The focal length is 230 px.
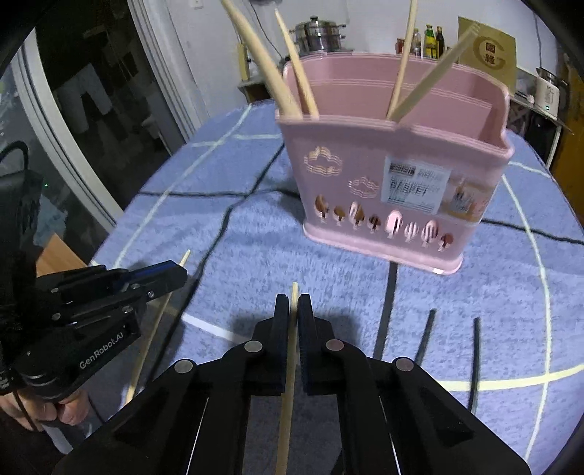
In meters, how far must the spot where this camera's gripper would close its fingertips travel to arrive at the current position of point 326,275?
0.05

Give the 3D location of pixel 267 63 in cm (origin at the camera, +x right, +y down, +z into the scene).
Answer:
(-1.5, -11.5, 10.7)

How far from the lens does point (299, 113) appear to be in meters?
0.13

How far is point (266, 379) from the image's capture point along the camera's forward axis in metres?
0.07

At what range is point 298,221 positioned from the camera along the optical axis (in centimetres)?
21.3

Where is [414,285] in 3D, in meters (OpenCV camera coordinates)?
(0.092, 0.030, 0.147)

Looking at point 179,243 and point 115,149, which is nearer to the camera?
point 179,243

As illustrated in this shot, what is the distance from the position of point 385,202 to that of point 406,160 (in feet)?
0.12

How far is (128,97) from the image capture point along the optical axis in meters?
1.88

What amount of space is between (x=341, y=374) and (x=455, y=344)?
110 mm

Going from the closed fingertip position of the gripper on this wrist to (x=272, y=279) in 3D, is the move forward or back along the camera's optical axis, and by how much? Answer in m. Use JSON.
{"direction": "forward", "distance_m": 0.050}

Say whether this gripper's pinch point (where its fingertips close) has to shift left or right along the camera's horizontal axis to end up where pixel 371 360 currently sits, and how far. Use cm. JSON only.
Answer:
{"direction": "right", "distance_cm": 2.8}

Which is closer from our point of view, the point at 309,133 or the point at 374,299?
the point at 309,133

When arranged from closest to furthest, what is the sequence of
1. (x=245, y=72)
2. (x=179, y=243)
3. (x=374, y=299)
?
(x=374, y=299) → (x=179, y=243) → (x=245, y=72)

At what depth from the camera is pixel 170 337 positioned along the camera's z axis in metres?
0.16

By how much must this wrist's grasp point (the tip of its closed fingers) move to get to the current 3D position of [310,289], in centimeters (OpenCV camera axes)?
(1.4, -0.3, 3.9)

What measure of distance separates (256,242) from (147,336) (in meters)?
0.14

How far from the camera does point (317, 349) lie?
0.254ft

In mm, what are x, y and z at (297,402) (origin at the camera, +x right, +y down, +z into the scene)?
(5, 100, 119)

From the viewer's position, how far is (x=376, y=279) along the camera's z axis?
0.16 metres

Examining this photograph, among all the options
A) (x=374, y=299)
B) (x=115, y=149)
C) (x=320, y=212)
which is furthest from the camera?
(x=115, y=149)

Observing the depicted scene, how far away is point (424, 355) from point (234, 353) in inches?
4.79

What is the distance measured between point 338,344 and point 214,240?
0.571ft

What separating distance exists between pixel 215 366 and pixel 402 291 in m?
0.14

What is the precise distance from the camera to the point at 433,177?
10.1 cm

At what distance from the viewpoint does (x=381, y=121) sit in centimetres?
9.3

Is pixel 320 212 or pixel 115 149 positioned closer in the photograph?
pixel 320 212
